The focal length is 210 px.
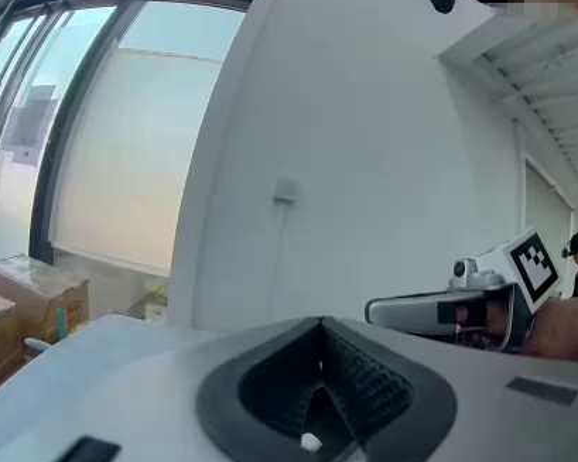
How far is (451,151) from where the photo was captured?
37.74 inches

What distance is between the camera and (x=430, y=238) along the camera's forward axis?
95.2 centimetres

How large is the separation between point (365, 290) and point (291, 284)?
0.33 metres

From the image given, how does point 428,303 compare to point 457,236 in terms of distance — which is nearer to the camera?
point 428,303

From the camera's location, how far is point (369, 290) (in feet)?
2.95

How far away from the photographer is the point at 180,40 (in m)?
0.98

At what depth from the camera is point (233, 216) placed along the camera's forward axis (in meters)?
0.79

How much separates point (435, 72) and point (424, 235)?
102.0 centimetres

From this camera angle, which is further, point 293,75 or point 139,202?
point 139,202

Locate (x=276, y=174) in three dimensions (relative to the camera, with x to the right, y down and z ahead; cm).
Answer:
(-5.1, -21.7, 80.6)

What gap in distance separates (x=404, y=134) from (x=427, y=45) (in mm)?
770

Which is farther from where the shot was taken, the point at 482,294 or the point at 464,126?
the point at 464,126

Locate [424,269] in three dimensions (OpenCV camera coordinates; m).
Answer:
(0.684, 0.204, 0.953)

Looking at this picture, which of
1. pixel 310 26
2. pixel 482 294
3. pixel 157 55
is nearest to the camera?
pixel 482 294

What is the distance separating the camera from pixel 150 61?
95.7 centimetres

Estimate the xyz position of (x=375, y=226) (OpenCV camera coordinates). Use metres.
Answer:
(0.379, -0.016, 0.891)

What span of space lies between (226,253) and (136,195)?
67.6cm

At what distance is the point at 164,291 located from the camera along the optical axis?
1202mm

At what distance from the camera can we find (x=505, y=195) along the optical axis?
3.573 ft

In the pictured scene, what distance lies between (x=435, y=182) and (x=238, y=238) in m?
1.00

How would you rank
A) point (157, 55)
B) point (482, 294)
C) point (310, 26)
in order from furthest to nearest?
point (157, 55) → point (310, 26) → point (482, 294)

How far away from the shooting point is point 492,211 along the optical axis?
1.05 meters

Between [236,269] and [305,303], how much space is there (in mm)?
308
